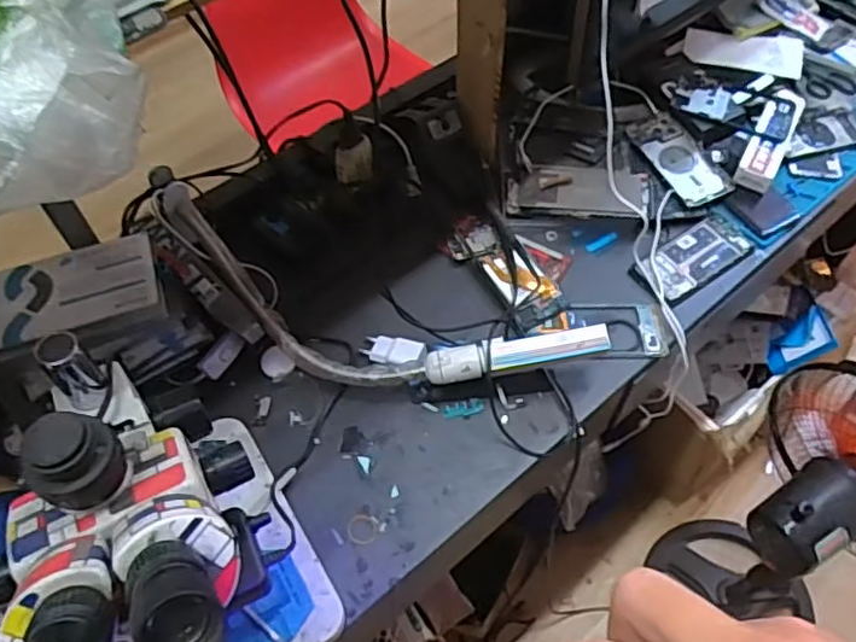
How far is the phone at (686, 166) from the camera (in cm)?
96.0
